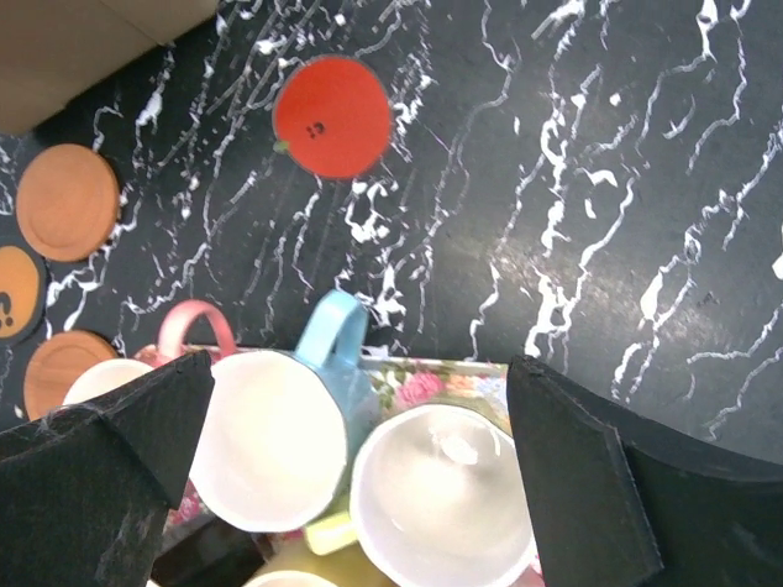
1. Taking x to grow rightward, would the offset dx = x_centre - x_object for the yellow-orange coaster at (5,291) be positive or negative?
positive
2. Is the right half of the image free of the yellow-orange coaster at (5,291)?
yes
